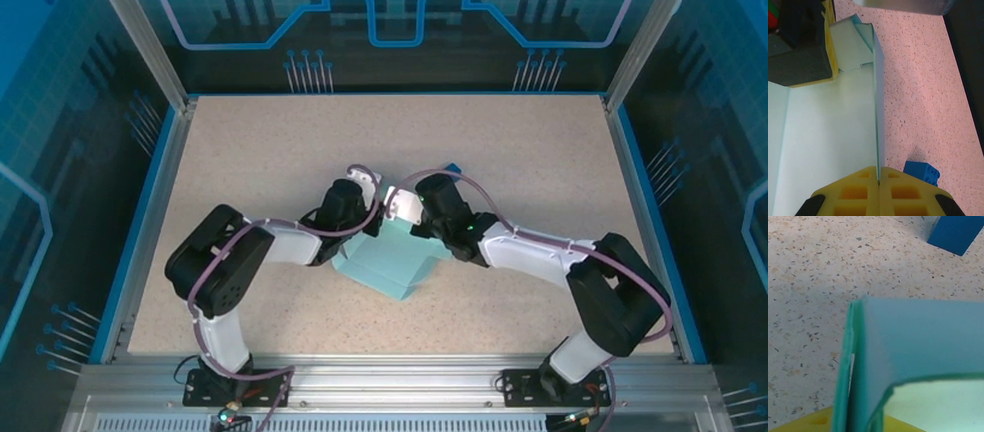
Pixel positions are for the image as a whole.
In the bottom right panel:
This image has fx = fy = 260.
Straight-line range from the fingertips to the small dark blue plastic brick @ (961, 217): 0.176 m.
